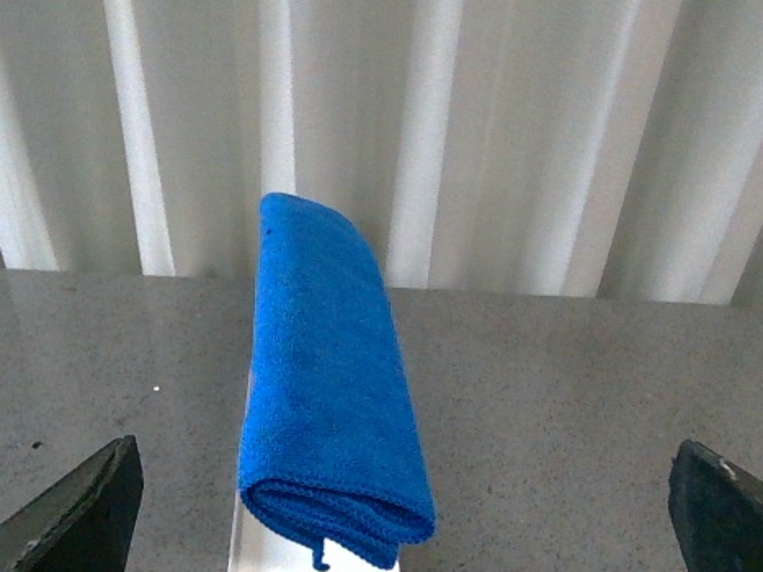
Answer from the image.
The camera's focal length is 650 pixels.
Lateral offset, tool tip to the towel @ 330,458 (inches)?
0.5 in left
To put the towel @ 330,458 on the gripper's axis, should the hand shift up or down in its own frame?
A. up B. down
B
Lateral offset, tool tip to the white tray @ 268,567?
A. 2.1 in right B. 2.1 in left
B
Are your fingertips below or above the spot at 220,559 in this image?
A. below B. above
B
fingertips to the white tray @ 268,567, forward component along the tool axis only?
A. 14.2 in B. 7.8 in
B
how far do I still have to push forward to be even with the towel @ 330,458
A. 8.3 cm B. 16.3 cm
B
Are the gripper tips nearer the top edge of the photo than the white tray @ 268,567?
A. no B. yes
B
